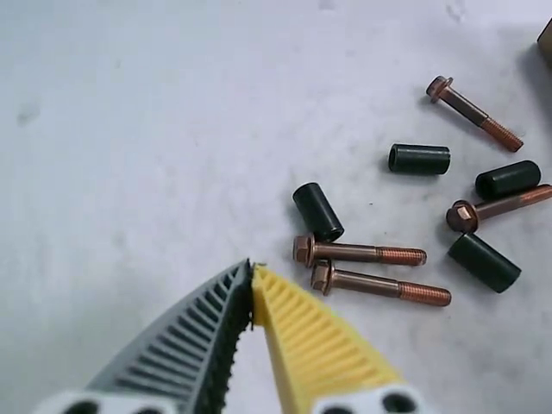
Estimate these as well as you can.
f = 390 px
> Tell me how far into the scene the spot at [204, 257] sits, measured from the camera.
21.8 cm.
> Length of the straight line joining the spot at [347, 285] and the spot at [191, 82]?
18.5 cm.
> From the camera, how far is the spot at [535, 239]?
22.9 cm.
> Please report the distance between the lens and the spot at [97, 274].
21.2 cm.
